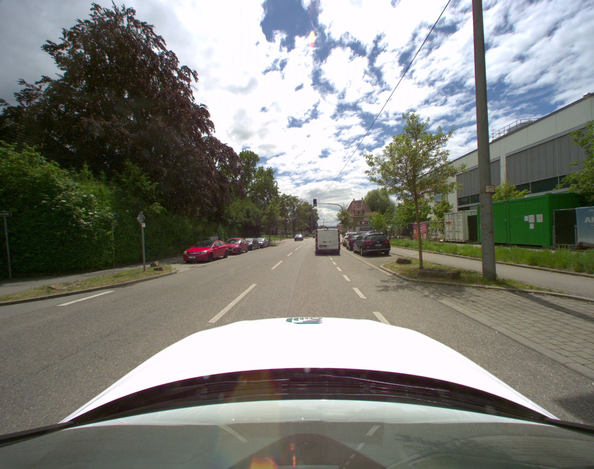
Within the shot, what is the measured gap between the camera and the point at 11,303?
610 centimetres

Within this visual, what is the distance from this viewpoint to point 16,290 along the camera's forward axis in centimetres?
740

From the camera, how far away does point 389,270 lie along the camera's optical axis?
28.0ft

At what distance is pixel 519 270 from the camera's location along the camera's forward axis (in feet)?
23.1

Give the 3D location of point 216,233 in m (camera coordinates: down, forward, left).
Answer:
(0.07, 25.04, 9.56)

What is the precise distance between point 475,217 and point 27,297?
80.1ft

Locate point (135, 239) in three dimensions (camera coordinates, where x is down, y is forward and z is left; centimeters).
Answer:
(40, 1371, 1022)

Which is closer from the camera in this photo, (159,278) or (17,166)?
(159,278)

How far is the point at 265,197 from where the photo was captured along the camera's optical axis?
4605cm

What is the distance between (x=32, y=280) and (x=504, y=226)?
25081 mm

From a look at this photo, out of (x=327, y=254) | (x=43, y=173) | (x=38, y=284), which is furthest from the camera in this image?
(x=327, y=254)

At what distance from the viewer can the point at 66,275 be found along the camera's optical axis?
10067 millimetres

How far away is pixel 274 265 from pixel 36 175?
1103cm

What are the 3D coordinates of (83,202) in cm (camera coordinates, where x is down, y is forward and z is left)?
(-156, 1129, 1105)

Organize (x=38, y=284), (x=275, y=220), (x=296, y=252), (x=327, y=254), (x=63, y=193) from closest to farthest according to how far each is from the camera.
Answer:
(x=38, y=284) → (x=63, y=193) → (x=327, y=254) → (x=296, y=252) → (x=275, y=220)

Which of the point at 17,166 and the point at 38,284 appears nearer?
the point at 38,284

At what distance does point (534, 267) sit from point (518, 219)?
28.9ft

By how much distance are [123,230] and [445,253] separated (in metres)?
18.2

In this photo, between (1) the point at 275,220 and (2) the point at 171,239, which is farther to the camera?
(1) the point at 275,220

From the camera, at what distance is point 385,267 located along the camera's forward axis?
9.36m

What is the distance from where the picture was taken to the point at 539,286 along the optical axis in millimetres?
5225

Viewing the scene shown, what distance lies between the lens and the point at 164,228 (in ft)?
54.7

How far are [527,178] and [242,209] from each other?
33.9 metres
